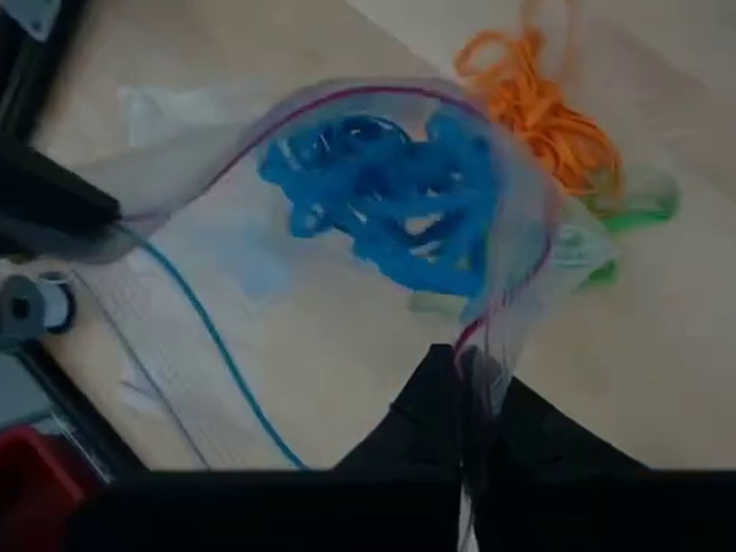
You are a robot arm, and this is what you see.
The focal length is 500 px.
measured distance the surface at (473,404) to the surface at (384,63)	34.2cm
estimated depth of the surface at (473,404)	7.9cm
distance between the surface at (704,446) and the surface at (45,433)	144.6cm
